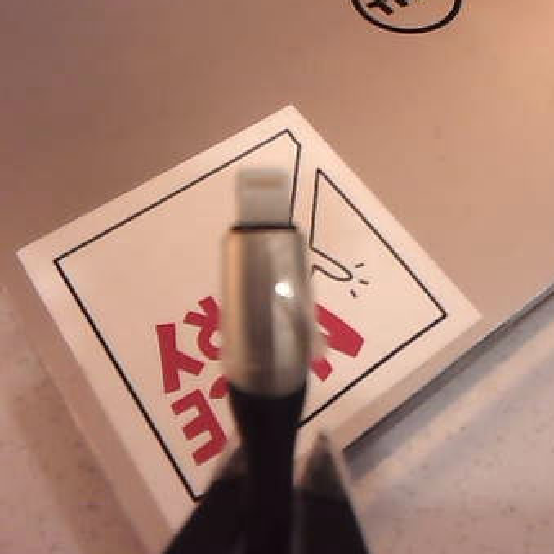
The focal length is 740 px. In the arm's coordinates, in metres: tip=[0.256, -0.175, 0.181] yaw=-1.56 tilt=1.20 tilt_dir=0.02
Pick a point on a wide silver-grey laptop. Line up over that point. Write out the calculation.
Wide silver-grey laptop: pixel (520, 5)
Spot straight below the gripper: below the image
Offset right in the image ≈ 0.066 m
Offset up in the image ≈ 0.185 m
Image right, in the arm's axes = (cos(yaw), sin(yaw)) = (cos(-1.56), sin(-1.56)) = (0.011, -1.000)
Image up, in the arm's axes = (-sin(yaw), cos(yaw)) = (1.000, 0.011)
Move = offset right * image right + offset up * image up = 0.066 * (0.011, -1.000) + 0.185 * (1.000, 0.011) = (0.186, -0.064) m
Goal = tip + move = (0.256, -0.175) + (0.186, -0.064) = (0.442, -0.239) m
Length of the move = sqrt(0.186^2 + (-0.064)^2) = 0.197 m
Lined up to begin with (within 0.02 m)? 0.197 >= 0.02, so no
